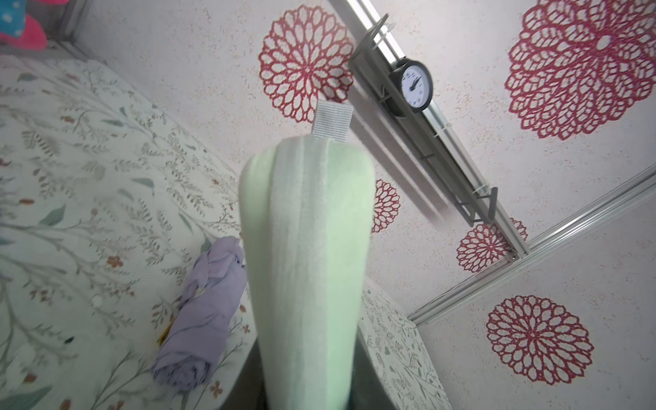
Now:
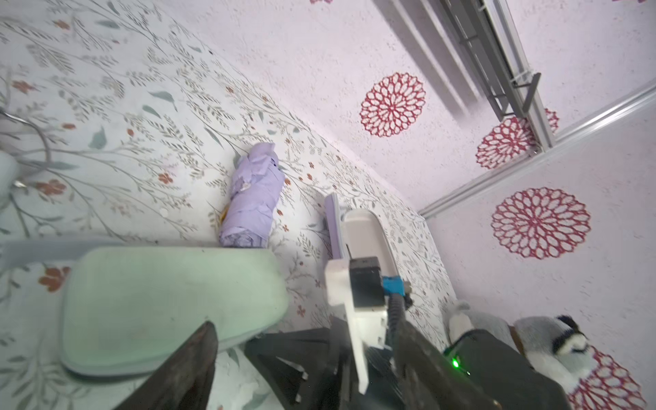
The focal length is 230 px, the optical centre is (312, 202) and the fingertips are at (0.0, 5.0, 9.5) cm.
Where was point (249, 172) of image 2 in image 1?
[205, 274]
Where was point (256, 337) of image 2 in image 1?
out of view
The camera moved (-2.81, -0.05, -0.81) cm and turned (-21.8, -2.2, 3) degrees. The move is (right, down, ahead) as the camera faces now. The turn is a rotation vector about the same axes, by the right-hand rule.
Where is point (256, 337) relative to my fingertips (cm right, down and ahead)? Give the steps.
In image 1: out of view, so can't triangulate
Depth by eye ≈ 21.7 cm
Right of the camera ≈ -5.3 cm
Down from the camera ≈ 11.9 cm
Offset = (right, down, depth) - fingertips = (-5.3, 11.9, 21.7) - (0.0, 5.0, 9.5) = (-5.3, 6.9, 12.2) cm
Would the fingertips close on that exact spot? no
